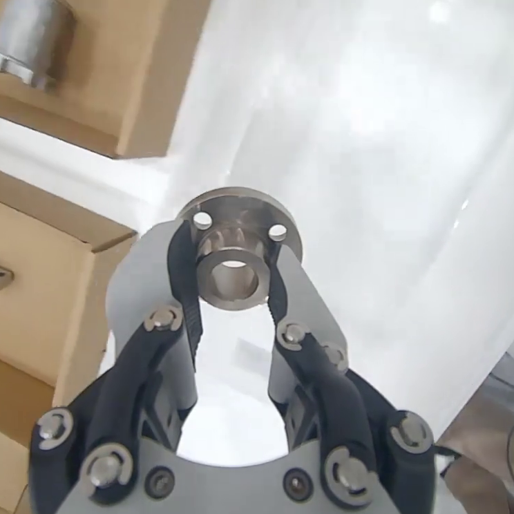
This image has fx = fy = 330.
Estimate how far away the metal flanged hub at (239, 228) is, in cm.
13.8
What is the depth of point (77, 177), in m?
0.273
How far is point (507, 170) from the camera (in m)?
0.220
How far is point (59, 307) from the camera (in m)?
0.312
